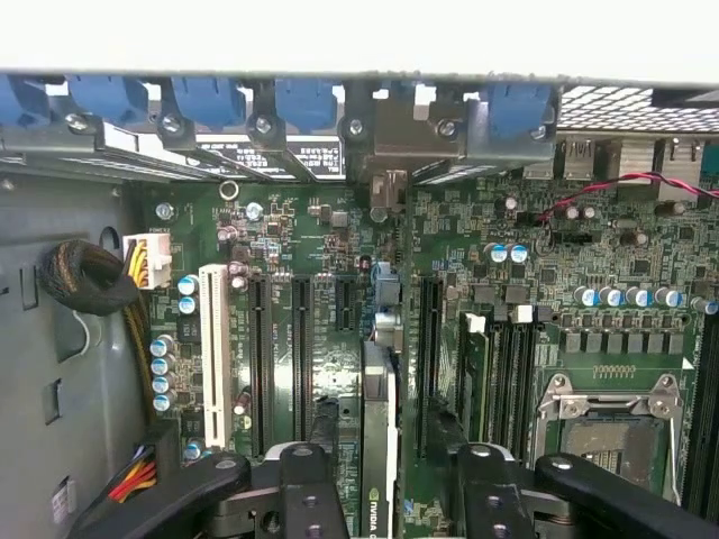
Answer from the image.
camera to the surface at [119, 363] distance pls
No need to be exact. Don't use digits. Twenty centimetres.
camera to the surface at [161, 327] distance pls
No need to be exact. Don't use digits. Twenty-one centimetres.
camera to the surface at [334, 307] distance pls
No need to be exact. Don't use digits. Twenty-one centimetres.
camera to the surface at [675, 211] distance pls
No need to be exact. Don't use digits. Twenty centimetres.
camera to the surface at [429, 111] distance pls
No need to be exact. Don't use digits. Ten centimetres.
